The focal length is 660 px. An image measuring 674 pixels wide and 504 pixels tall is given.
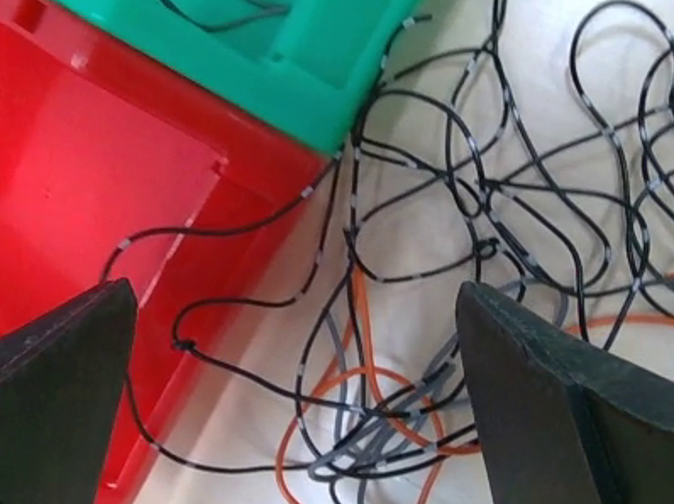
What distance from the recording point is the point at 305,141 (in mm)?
160

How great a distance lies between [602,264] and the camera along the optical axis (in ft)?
0.576

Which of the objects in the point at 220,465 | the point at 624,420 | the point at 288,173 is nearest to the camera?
the point at 624,420

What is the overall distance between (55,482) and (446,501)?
115 mm

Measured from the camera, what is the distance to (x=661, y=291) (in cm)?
17.1

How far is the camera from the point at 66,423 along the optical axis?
110mm

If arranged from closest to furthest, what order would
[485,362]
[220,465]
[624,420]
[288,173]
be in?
[624,420]
[485,362]
[288,173]
[220,465]

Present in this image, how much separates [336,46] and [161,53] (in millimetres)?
41

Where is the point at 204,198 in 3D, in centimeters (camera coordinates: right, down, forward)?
(-3.2, -1.3, 15.8)

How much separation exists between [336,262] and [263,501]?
0.075m

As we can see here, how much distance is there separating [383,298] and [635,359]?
0.222 ft

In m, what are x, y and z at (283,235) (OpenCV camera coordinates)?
(-0.014, -0.004, 0.172)

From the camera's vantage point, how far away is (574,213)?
178 millimetres

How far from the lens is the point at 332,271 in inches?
7.70

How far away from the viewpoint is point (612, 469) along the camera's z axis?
0.240 ft

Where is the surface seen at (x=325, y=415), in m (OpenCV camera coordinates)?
(-0.003, 0.048, 0.196)

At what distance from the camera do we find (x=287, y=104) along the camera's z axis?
154 millimetres

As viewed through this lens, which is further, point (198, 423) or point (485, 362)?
point (198, 423)

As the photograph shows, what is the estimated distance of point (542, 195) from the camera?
180 mm

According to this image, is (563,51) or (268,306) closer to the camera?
(563,51)

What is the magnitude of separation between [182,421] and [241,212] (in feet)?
0.271

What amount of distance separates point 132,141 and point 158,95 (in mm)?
77

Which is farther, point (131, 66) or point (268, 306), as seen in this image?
point (268, 306)
